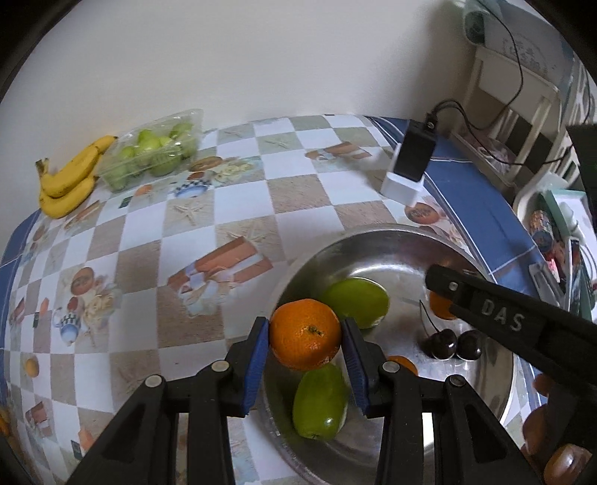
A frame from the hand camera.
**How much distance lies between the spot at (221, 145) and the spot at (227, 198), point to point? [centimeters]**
14.2 cm.

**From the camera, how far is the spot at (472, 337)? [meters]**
0.154 m.

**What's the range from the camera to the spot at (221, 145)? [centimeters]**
32.3 cm.

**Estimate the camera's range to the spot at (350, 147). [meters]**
0.324 m.

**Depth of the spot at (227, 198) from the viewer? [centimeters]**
25.4 cm.

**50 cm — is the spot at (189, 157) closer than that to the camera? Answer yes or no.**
Yes.

